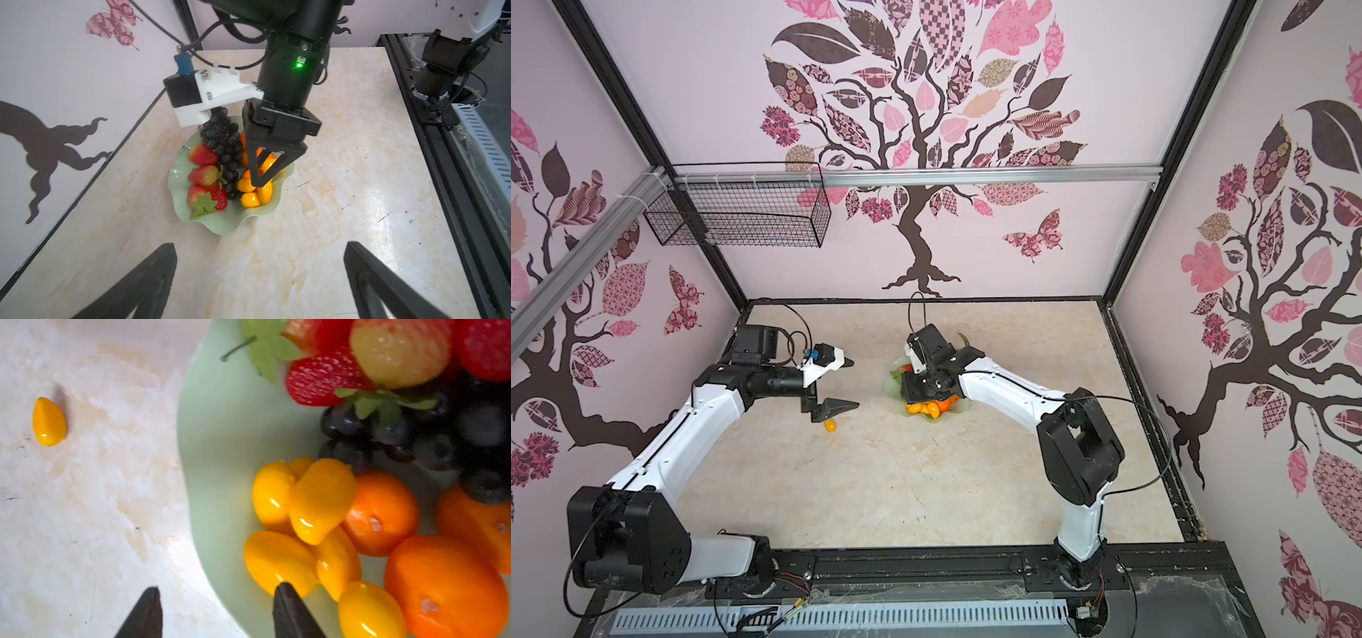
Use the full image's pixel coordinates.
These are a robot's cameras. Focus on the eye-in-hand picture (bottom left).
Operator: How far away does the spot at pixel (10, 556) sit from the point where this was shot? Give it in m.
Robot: 0.28 m
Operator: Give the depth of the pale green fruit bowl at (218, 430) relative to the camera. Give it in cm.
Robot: 16 cm
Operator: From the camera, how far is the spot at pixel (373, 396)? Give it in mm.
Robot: 133 mm
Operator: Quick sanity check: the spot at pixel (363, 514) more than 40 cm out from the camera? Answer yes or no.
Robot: no
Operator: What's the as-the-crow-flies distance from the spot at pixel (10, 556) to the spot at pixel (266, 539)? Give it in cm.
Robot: 28 cm
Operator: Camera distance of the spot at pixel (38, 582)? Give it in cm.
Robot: 28 cm
